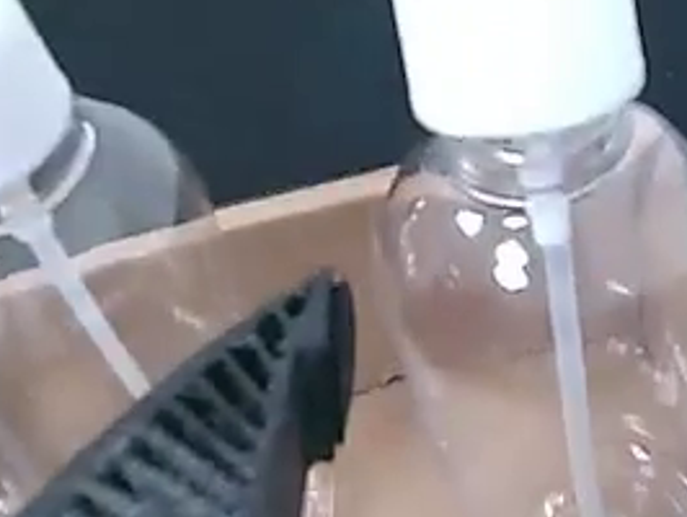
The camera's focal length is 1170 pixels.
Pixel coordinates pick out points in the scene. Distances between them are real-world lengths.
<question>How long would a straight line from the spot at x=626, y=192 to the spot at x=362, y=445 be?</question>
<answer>~104 mm.</answer>
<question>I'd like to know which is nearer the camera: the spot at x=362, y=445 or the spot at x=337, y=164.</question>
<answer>The spot at x=362, y=445.</answer>
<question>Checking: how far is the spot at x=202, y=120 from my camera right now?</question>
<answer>~273 mm.</answer>
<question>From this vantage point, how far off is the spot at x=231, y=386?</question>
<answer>~114 mm.</answer>
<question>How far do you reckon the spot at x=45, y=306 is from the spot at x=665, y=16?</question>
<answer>~167 mm.</answer>
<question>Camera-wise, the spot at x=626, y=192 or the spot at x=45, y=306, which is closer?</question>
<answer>The spot at x=626, y=192.</answer>
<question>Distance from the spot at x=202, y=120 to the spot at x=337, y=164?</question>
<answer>~37 mm.</answer>
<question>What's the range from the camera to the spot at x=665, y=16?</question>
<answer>~255 mm.</answer>
